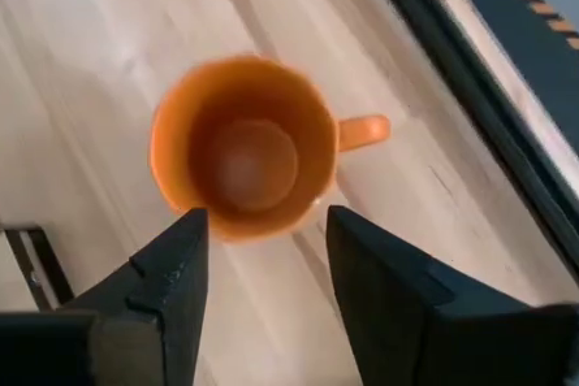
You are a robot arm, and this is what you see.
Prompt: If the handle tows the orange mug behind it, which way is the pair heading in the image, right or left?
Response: right

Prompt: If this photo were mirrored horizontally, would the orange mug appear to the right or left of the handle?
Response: right

